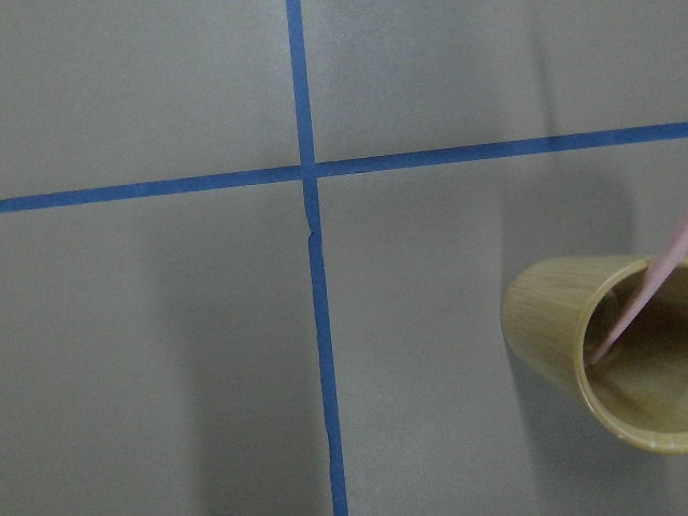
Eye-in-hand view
(1) Checking: how far is the spot at pixel (x=641, y=467) from my camera right now? (in millimeters) Just the number.
Solution: 335
(2) For this image, determine the depth of the spot at pixel (x=29, y=341). (in millimeters) Just the number.
Solution: 362
(3) Depth estimate for the spot at pixel (x=419, y=347), please. (in millimeters) Just the number.
Solution: 343
(4) How far back from the lens is the spot at pixel (x=404, y=75)? (in millimeters) Just the number.
Solution: 340
(5) How far away from the viewer does the spot at pixel (x=645, y=359) sit? (in millimeters) Just the number.
Solution: 291
